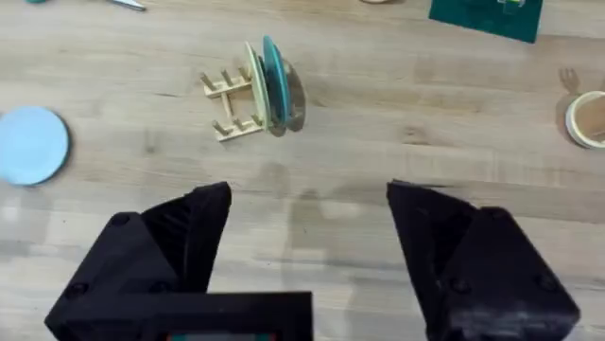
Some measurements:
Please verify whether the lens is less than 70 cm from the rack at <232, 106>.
Yep.
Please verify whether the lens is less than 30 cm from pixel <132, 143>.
Nope.
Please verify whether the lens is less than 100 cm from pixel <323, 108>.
Yep.
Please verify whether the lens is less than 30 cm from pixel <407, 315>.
Nope.
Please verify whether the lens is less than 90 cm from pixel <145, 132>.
Yep.
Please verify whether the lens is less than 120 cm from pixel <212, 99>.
Yep.
